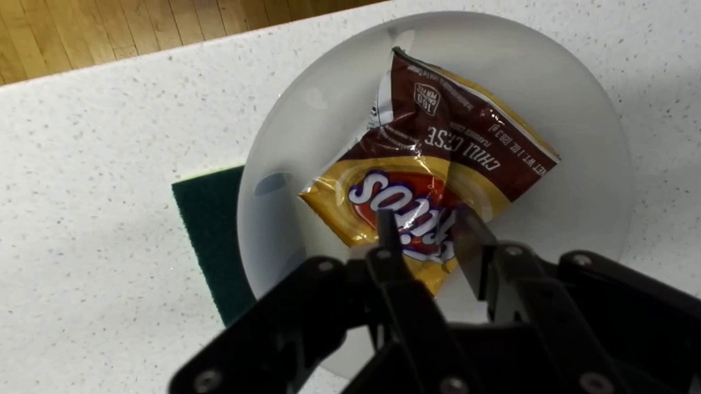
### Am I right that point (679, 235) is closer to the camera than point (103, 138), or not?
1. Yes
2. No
2

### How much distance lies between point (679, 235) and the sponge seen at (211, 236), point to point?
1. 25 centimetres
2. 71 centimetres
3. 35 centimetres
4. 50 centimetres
3

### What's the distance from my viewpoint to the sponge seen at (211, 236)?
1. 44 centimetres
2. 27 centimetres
2

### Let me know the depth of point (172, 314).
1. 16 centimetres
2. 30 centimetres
2

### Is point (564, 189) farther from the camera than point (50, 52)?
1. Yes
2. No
2

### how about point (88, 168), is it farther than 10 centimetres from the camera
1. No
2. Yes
2

